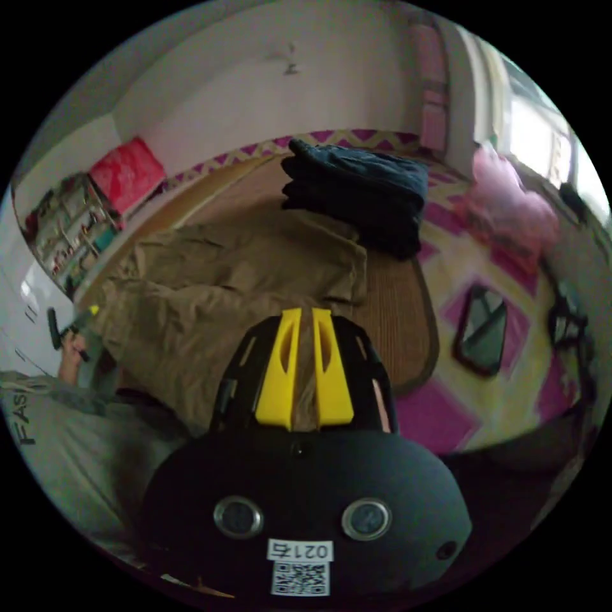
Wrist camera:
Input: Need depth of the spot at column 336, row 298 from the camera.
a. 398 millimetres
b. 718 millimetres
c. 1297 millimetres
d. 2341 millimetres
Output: a. 398 millimetres
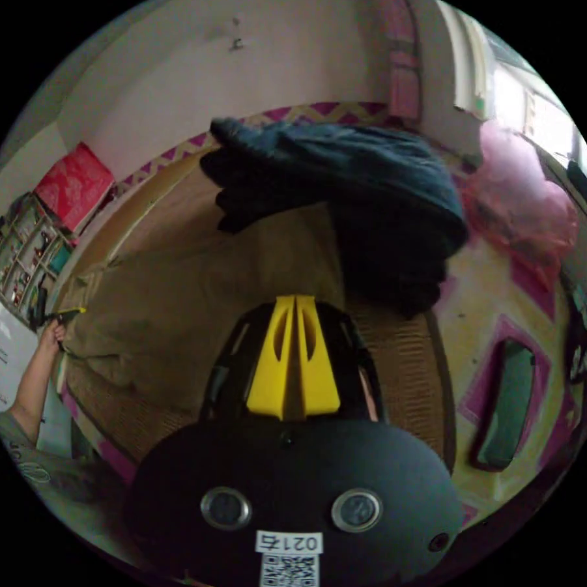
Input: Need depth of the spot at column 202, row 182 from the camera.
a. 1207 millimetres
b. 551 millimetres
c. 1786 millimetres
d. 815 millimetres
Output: d. 815 millimetres
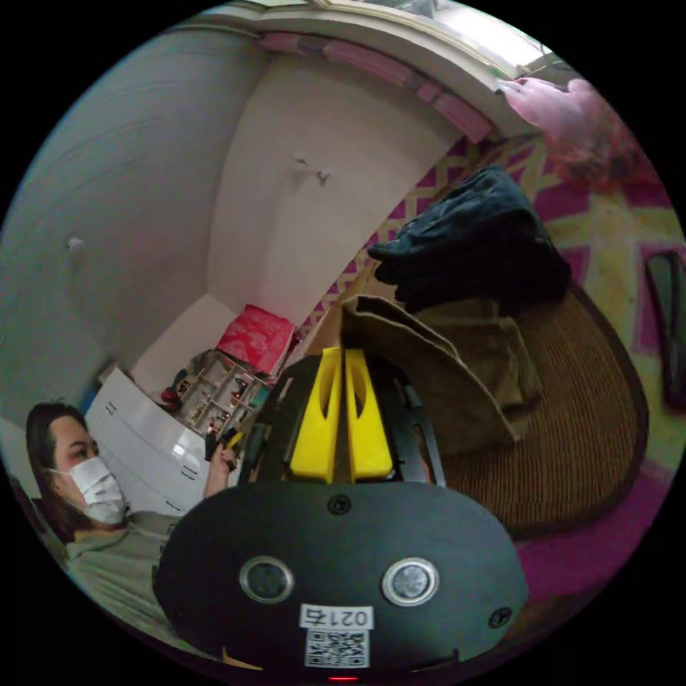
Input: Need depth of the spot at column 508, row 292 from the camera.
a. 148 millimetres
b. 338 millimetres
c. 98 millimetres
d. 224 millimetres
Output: b. 338 millimetres
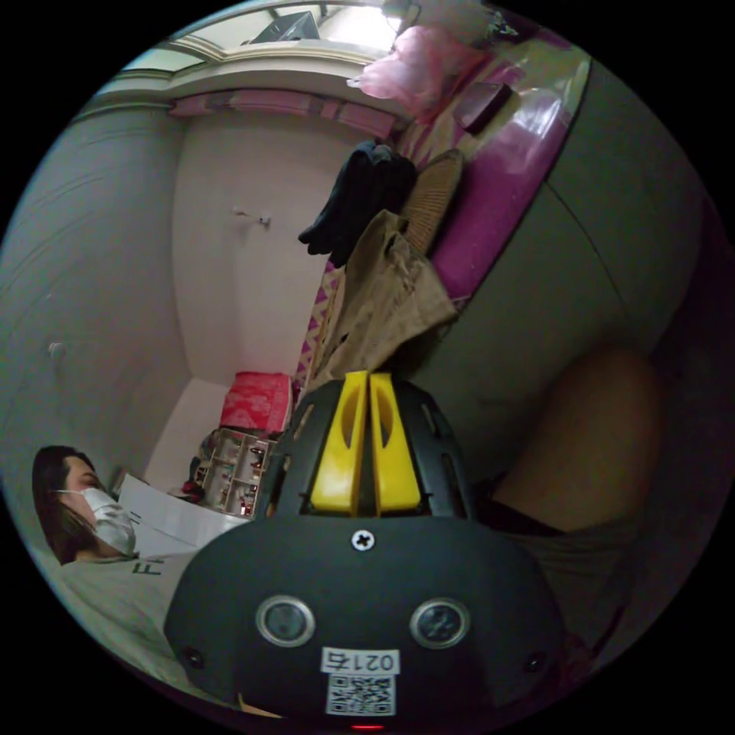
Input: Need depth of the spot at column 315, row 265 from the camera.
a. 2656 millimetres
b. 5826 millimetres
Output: a. 2656 millimetres
